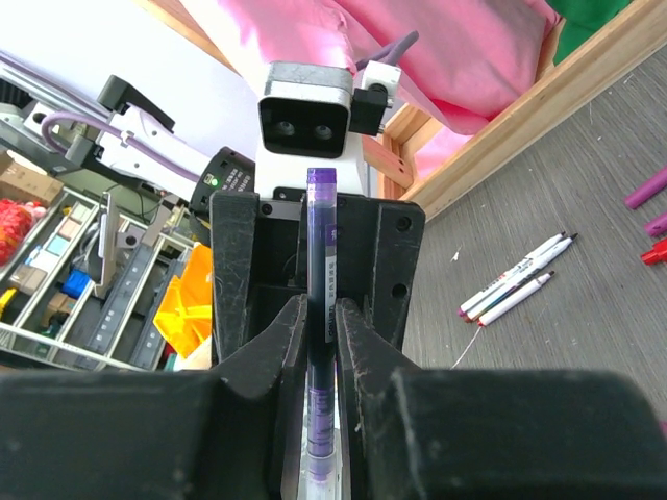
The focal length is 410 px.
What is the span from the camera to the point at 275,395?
0.06 meters

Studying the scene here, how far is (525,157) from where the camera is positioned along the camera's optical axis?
18.53 inches

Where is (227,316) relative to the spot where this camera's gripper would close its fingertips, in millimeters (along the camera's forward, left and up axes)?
(30, 42, -9)

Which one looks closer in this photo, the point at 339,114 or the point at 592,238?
the point at 339,114

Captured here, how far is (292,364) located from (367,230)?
0.408 ft

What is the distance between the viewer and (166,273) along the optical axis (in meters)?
4.25

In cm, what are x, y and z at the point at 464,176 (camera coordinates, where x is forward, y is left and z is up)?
(51.4, -17.2, 9.8)

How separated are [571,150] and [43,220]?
4.35m

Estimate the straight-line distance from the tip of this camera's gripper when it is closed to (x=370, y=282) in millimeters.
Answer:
52

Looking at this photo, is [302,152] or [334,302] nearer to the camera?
[334,302]

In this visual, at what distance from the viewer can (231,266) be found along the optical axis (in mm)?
187

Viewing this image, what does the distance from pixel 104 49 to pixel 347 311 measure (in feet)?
2.57

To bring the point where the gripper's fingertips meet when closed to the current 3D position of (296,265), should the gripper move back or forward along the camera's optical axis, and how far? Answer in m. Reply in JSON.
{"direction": "forward", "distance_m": 0.058}

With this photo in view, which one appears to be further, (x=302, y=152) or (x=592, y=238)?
(x=592, y=238)

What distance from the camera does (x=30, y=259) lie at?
141.64 inches

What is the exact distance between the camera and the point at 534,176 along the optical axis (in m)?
0.45

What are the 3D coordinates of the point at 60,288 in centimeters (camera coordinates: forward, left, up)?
(367.6, 242.1, -30.2)

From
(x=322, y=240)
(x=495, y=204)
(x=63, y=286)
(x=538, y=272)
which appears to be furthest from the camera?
(x=63, y=286)

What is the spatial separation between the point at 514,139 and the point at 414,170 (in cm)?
20.2

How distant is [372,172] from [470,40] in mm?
352

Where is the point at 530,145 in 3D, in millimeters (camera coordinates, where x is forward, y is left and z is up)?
(471, -236, 127)

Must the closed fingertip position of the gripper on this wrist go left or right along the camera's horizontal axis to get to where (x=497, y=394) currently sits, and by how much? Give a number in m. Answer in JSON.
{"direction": "right", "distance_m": 0.016}

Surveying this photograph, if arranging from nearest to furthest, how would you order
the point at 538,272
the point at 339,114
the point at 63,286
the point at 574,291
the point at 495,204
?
the point at 339,114 < the point at 574,291 < the point at 538,272 < the point at 495,204 < the point at 63,286

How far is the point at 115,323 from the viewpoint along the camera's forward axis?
3.74m

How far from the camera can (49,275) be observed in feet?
11.79

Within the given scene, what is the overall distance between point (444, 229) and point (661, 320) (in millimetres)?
277

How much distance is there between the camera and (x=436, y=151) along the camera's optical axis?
569 mm
